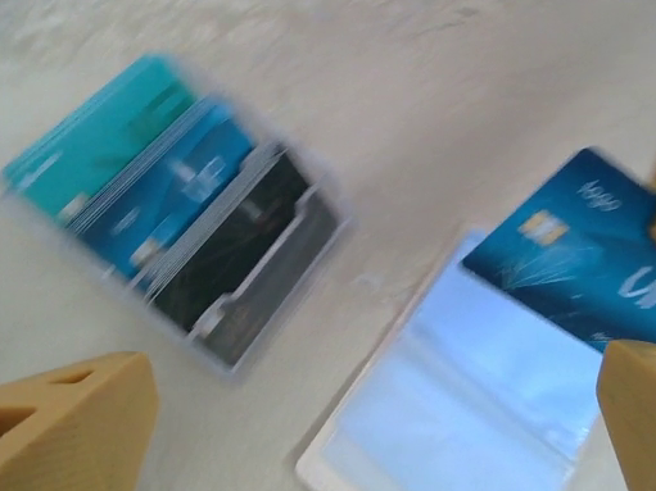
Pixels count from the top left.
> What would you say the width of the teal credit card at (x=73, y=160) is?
31 mm
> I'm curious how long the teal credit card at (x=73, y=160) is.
88 mm
